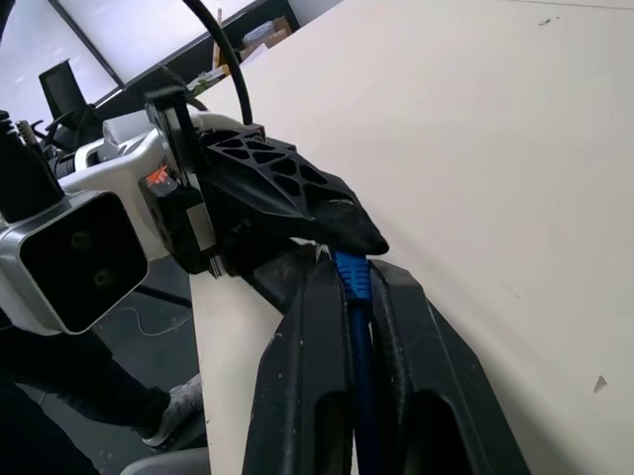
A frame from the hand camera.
[INFO] more distant of the spot at pixel [23, 176] / the spot at pixel [400, 313]: the spot at pixel [23, 176]
[INFO] line length the spot at pixel [23, 176] to the spot at pixel [417, 353]: 12.9 centimetres
[INFO] measured distance the spot at pixel [400, 313] to the spot at pixel [77, 153]: 20.5 centimetres
[INFO] 3D dist the spot at pixel [511, 299] to the spot at pixel [237, 407]: 14.9 centimetres
